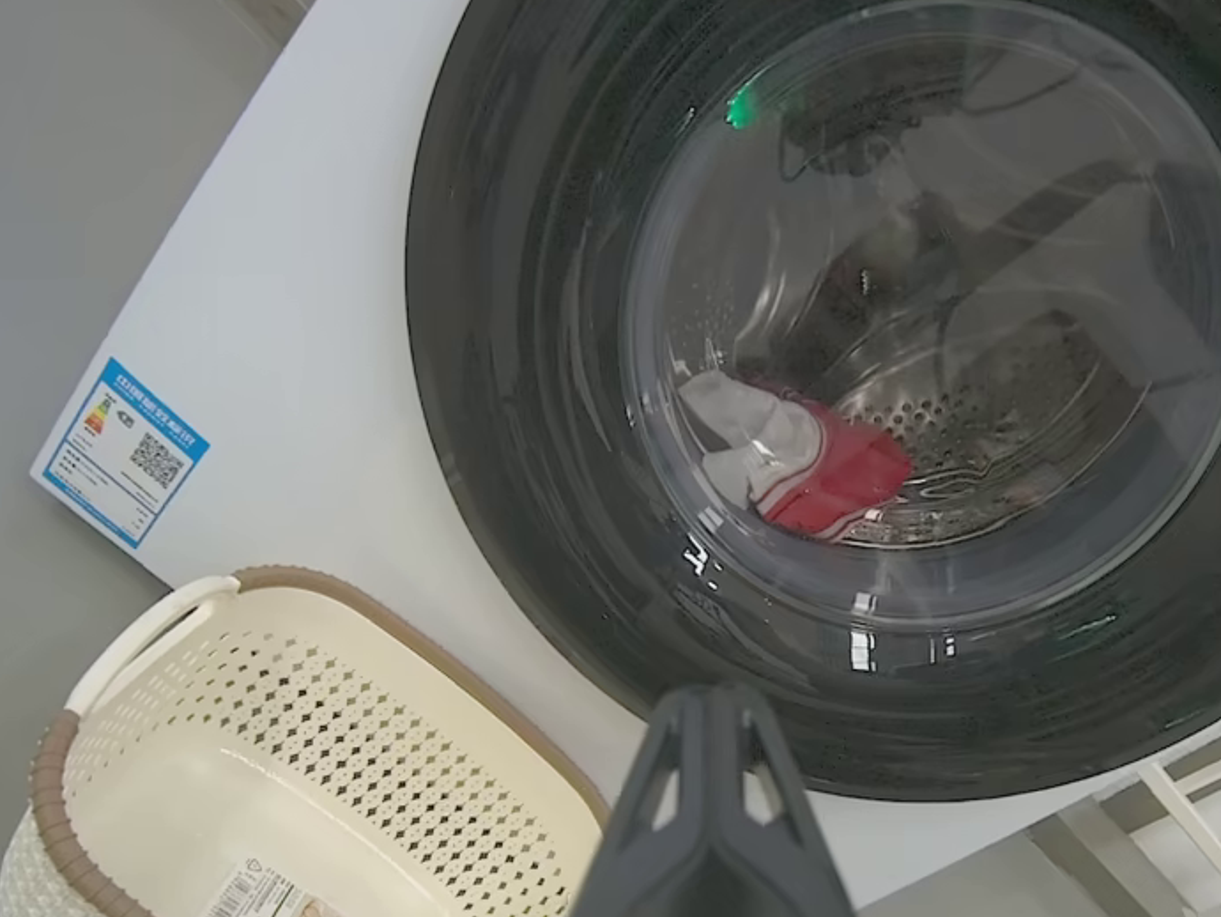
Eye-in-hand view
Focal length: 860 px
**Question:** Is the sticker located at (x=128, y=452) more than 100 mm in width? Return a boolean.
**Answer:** false

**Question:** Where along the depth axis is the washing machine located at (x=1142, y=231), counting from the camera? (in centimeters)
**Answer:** 36.9 cm

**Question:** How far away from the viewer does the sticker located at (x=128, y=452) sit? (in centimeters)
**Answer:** 47.0 cm

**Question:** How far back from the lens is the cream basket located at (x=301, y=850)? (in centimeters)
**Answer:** 51.5 cm

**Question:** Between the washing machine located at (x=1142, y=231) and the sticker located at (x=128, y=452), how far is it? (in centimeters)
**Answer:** 53.0 cm

